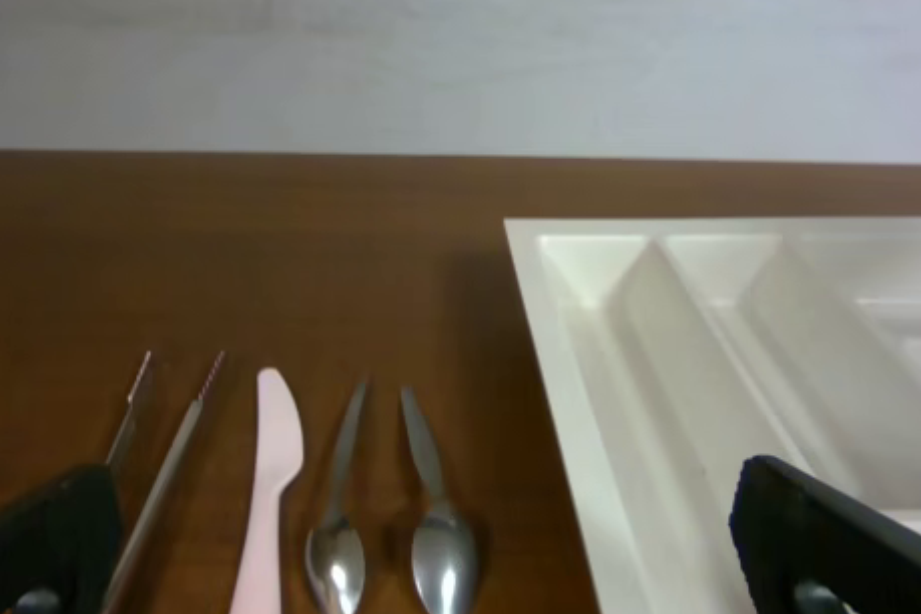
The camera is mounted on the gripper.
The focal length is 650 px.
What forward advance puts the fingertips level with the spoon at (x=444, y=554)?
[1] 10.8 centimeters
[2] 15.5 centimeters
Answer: [1]
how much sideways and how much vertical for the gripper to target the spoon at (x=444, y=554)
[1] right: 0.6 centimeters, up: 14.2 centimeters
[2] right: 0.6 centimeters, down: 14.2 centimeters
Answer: [2]
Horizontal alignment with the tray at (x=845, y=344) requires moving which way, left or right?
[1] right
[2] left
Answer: [1]
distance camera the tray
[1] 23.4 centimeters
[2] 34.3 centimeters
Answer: [2]
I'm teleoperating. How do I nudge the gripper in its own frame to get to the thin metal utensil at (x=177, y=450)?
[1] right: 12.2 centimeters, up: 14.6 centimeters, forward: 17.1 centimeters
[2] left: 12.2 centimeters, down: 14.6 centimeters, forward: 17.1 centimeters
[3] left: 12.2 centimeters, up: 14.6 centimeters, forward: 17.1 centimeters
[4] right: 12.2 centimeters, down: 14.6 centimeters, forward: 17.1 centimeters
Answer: [2]
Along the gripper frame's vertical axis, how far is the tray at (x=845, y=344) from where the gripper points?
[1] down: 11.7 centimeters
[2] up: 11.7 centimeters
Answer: [1]
